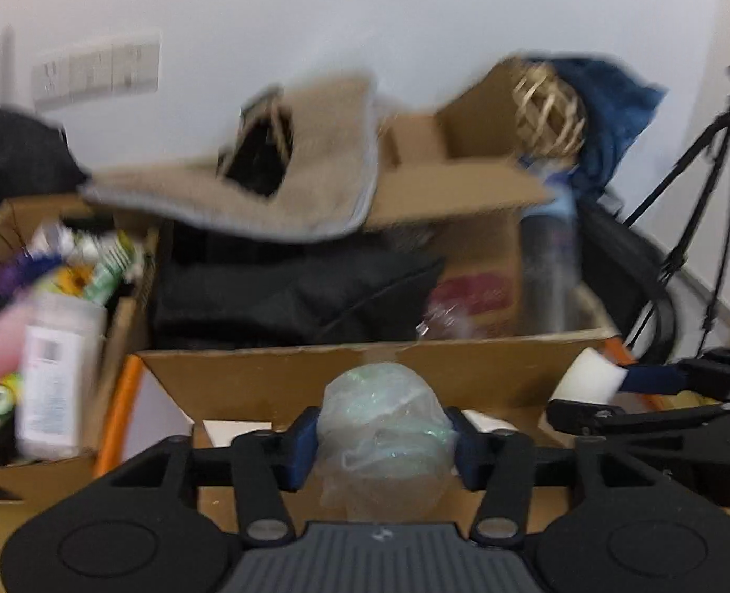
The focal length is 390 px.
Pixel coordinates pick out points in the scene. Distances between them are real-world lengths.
what is distance between the point at (197, 220) and the point at (337, 236)
Answer: 10.7 centimetres
Seen from the camera, which is farther off, the point at (337, 236) or the point at (112, 245)?
Answer: the point at (112, 245)
what is distance between the point at (112, 245) and the point at (587, 110)
Answer: 71.7 centimetres
Which one is closer to the lens, the point at (357, 448) or the point at (587, 110), in this image?
Answer: the point at (357, 448)
Which is farther away in this picture, the point at (197, 220) or the point at (274, 109)?
Answer: the point at (274, 109)
Estimate the distance between the camera and the point at (226, 370).
Answer: 20.8 centimetres
